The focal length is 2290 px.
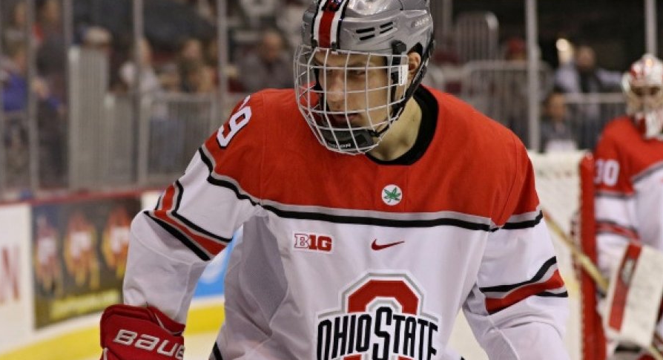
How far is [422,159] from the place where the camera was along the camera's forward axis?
13.4ft

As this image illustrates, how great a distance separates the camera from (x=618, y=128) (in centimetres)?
960

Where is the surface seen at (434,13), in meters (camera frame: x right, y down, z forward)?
(0.80, -1.29, 17.84)

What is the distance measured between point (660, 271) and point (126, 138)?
175 inches

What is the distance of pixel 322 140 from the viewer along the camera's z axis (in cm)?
392

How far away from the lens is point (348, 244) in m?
4.03

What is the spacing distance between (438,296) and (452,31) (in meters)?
14.0

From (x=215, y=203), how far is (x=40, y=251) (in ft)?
21.4

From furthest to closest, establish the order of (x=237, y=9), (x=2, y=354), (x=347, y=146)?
1. (x=237, y=9)
2. (x=2, y=354)
3. (x=347, y=146)

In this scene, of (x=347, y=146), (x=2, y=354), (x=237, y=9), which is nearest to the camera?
(x=347, y=146)

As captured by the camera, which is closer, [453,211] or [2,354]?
[453,211]

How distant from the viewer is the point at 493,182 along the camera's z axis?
4.11 m

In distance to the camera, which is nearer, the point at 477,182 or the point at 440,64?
the point at 477,182

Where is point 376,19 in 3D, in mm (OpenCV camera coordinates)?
(77, -275, 3937)

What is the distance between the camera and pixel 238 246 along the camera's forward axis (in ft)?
14.4

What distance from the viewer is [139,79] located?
1297cm

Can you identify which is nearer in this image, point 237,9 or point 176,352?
point 176,352

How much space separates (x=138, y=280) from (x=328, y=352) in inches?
14.2

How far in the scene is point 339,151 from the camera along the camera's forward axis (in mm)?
3911

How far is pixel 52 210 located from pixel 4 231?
1.04 meters

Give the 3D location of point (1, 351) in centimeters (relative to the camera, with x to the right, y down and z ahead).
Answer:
(-140, 73, 972)

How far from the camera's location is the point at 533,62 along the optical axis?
576 inches

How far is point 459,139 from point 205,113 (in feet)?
33.5
